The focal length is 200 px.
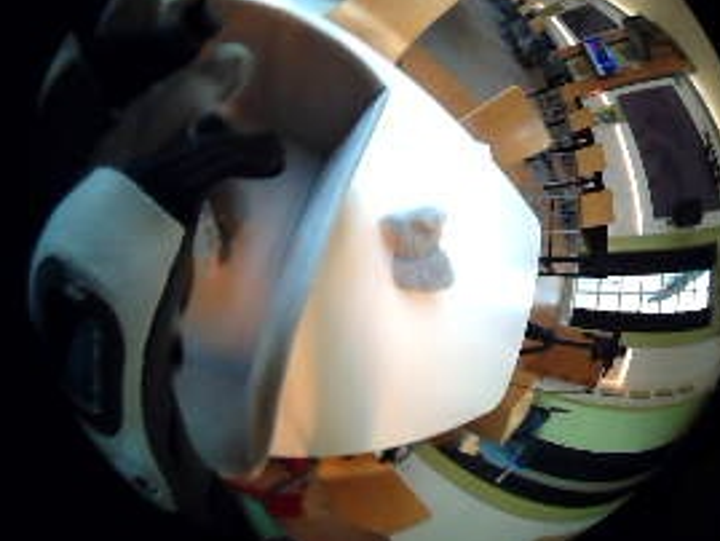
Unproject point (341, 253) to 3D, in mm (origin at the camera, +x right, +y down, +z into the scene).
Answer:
(-26, -24, 281)

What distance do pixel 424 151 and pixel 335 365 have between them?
39.7cm

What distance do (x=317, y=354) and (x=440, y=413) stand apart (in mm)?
371

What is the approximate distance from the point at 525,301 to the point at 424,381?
49.2 centimetres

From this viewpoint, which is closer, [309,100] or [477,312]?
[309,100]

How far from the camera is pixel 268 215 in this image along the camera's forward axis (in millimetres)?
234

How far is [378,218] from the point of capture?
0.979ft

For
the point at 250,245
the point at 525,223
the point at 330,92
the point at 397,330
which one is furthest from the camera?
the point at 525,223

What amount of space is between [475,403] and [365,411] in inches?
15.89

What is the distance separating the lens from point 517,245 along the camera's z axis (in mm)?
503

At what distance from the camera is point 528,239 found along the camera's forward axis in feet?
1.778

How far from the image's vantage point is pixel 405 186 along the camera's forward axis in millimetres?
313

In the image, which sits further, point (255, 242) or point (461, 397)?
point (461, 397)

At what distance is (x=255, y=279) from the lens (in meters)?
0.235

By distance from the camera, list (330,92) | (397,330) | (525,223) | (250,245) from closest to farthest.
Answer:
(330,92)
(250,245)
(397,330)
(525,223)

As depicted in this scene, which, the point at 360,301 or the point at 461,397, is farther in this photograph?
the point at 461,397

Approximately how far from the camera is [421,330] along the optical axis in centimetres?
35.5

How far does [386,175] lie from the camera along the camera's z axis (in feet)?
0.972

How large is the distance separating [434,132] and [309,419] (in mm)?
567

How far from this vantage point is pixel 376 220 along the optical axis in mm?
297

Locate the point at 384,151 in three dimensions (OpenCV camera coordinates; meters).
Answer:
(0.037, -0.192, 0.290)

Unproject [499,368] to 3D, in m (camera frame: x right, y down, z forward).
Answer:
(0.433, 0.330, 0.526)

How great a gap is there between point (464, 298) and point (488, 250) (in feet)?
0.468
